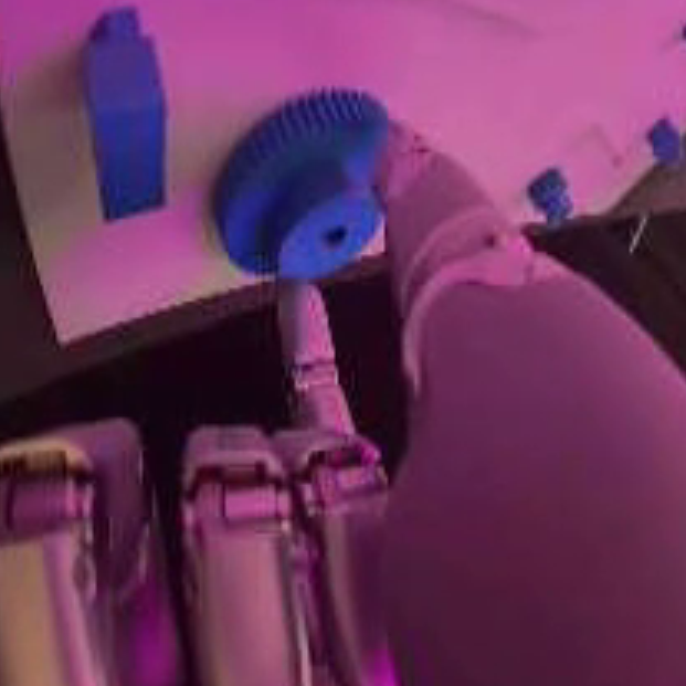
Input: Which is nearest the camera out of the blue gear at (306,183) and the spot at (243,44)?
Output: the spot at (243,44)
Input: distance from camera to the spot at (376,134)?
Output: roughly 12.0 centimetres
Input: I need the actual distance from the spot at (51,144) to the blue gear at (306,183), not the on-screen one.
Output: roughly 6.3 centimetres
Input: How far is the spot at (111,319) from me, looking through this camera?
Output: roughly 14.7 centimetres
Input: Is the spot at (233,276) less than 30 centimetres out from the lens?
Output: yes
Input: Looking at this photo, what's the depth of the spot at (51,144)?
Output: roughly 8.7 centimetres
